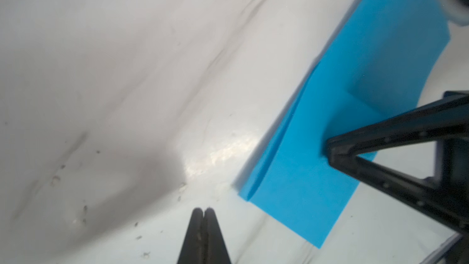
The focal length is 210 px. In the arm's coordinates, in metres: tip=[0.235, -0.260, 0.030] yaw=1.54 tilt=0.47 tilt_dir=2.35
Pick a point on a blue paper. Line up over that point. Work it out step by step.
Blue paper: at (364, 84)
Where the gripper would land: (186, 194)
Offset right in the image ≈ 0.132 m
Offset up in the image ≈ 0.054 m
Image right, in the arm's axes = (cos(yaw), sin(yaw)) = (cos(1.54), sin(1.54)) = (0.031, 1.000)
Image up, in the arm's axes = (-sin(yaw), cos(yaw)) = (-1.000, 0.031)
Move = offset right * image right + offset up * image up = 0.132 * (0.031, 1.000) + 0.054 * (-1.000, 0.031) = (-0.050, 0.134) m
New position = tip + move = (0.235, -0.260) + (-0.050, 0.134) = (0.185, -0.126) m
Length of the move = sqrt((-0.050)^2 + 0.134^2) = 0.143 m
Lined up before the move (within 0.02 m)? 0.143 >= 0.02, so no
